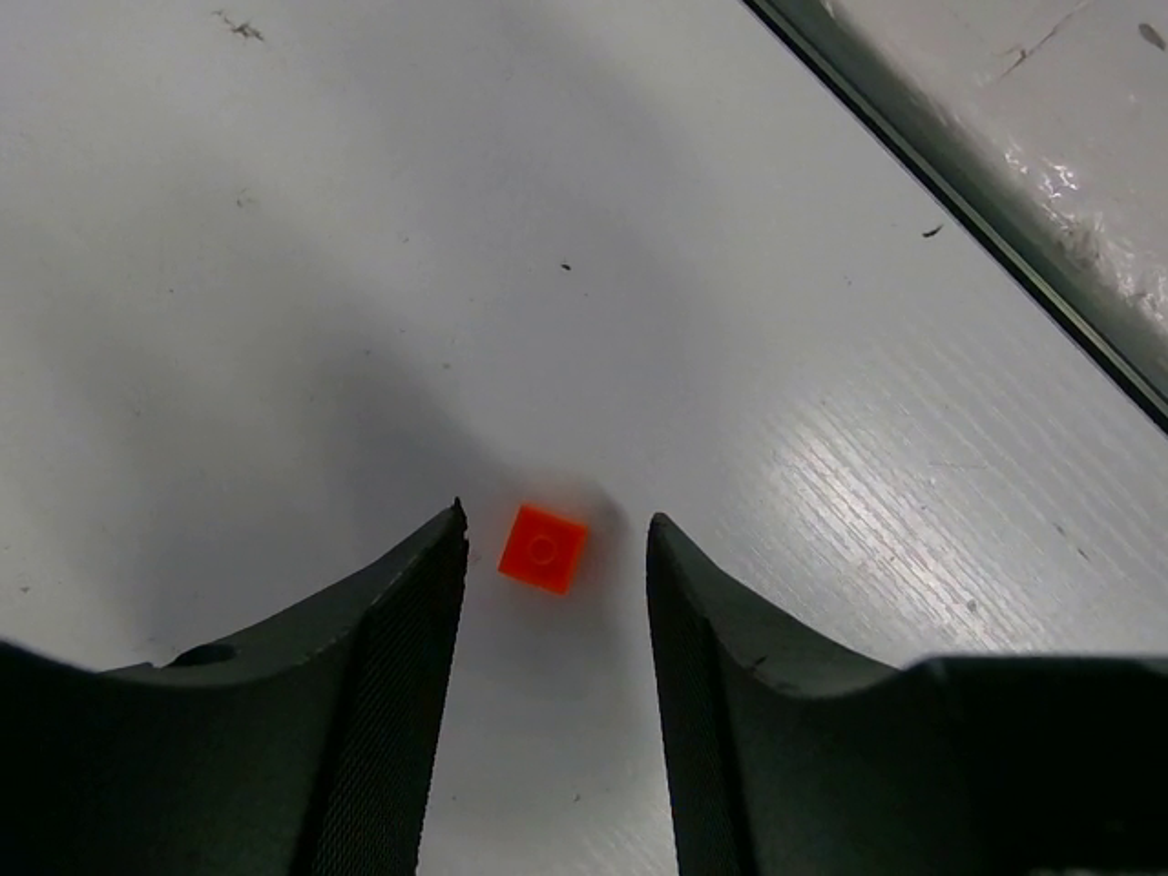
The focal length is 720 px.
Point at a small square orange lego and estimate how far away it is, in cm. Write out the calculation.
Location: (542, 548)
Opposite edges: (507, 536), (577, 561)
Apparent span = √((577 - 507)² + (561 - 536)²) = 74 px
Actual span ≈ 1.7 cm
Depth = focal length · actual span / apparent span = 720 · 1.7 / 74 = 16.5 cm
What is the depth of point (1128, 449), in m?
0.17
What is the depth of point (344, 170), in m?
0.17
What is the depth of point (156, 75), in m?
0.17
